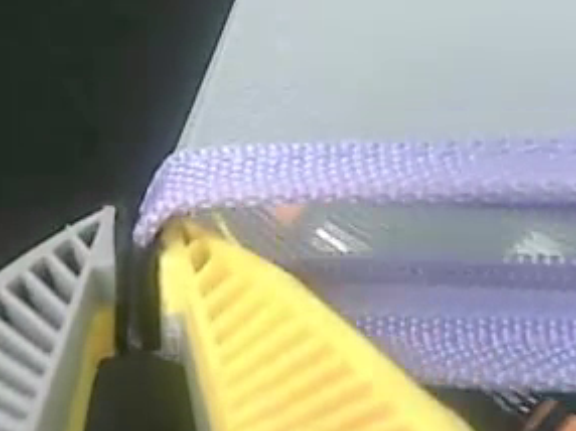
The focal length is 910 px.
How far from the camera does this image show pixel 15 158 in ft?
0.83

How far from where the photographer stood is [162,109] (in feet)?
0.85

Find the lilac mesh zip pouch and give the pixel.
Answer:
[506, 11]

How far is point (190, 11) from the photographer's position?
278 mm

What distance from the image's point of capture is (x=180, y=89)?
0.865 ft

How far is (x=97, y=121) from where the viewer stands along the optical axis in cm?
25.9

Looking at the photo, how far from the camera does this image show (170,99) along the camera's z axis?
26.2 centimetres
